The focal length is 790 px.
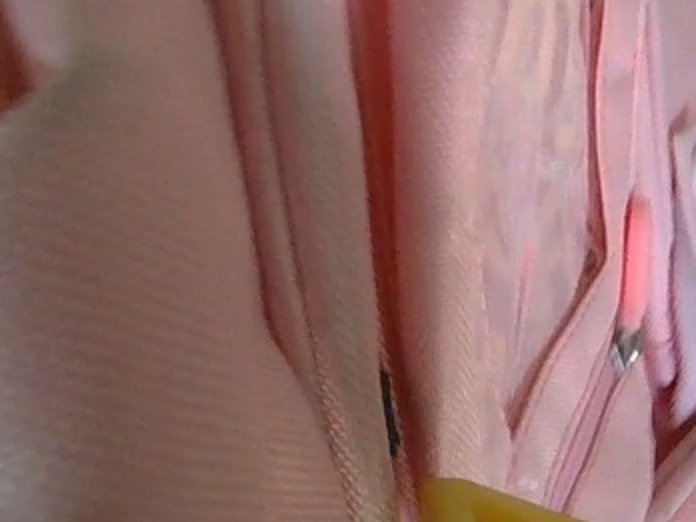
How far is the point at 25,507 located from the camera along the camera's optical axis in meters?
0.061

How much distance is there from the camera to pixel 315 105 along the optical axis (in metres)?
0.093

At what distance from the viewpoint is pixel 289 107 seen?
93 millimetres

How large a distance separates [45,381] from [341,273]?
0.040m

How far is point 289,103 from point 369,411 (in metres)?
0.037

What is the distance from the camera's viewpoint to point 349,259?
0.094 m

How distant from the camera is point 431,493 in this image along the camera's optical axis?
88 millimetres

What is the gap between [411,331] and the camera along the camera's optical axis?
0.340ft

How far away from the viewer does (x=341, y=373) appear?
93mm

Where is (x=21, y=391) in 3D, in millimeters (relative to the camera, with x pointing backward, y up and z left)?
(-61, -10, 26)

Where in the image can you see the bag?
[145,185]

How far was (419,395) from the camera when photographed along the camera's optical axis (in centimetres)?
10.3

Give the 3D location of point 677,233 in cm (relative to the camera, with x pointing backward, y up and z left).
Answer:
(-23.6, 0.8, -9.7)

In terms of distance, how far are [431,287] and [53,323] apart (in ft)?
0.177
